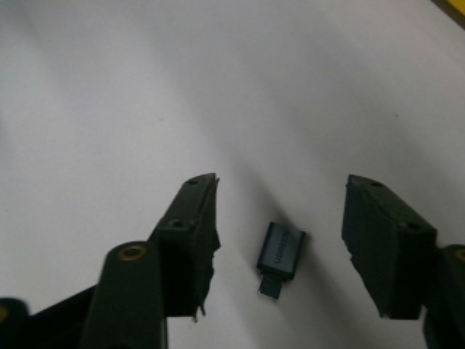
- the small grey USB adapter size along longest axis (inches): 1
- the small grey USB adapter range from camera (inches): 5
